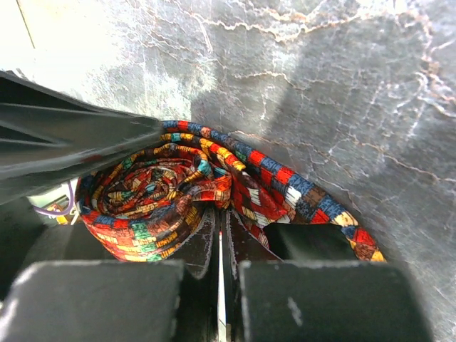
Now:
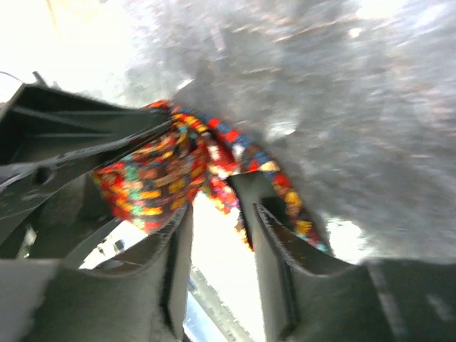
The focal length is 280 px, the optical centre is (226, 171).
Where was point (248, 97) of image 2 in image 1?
[243, 105]
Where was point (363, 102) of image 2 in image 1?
[385, 114]
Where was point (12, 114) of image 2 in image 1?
moved
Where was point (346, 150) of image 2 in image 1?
[360, 169]
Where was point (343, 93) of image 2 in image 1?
[360, 104]
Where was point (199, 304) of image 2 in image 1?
hidden
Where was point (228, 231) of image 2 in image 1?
hidden
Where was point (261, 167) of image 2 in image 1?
moved
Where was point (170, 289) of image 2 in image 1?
on the gripper
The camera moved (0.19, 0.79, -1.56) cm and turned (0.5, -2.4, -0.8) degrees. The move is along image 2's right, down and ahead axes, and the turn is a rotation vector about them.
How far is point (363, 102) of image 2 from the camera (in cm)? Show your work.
Match in image 1: (385, 114)
Lens distortion: small
Corrected for the turn = (385, 114) rotated by (-0.5, 2.4, 0.8) degrees = (401, 117)
Shift in x = 401 − 363 = 38 px
Pixels from centre = 401 − 226 = 175 px
Depth = (focal length × move right − pixels from centre × move ahead) ÷ shift = (280 × 0.19 − 175 × (-1.56)) ÷ 38 = (53.2 − (-273)) ÷ 38 = 326.2 ÷ 38 = 8.6 cm
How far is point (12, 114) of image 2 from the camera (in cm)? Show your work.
Match in image 1: it moved, so can't triangulate
Depth ≈ 13.1 cm
